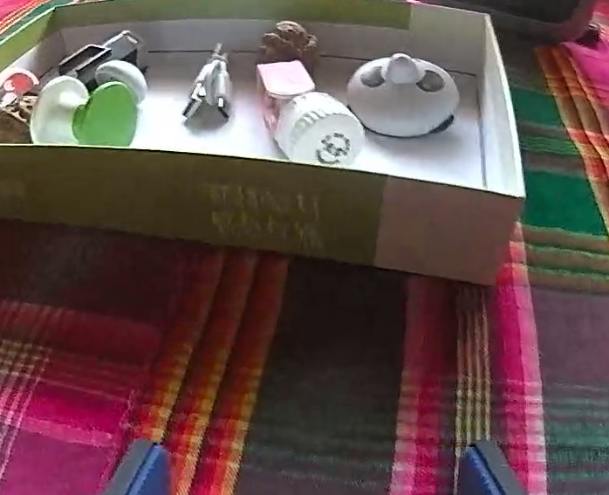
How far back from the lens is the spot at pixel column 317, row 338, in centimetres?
14.6 cm

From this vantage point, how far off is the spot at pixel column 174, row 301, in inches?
6.2 in

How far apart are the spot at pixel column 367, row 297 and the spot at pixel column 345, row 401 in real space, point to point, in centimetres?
3.5 cm

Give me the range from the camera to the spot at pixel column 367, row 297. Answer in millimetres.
157 mm

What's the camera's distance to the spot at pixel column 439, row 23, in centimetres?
24.0 cm

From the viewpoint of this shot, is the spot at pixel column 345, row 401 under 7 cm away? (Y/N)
N

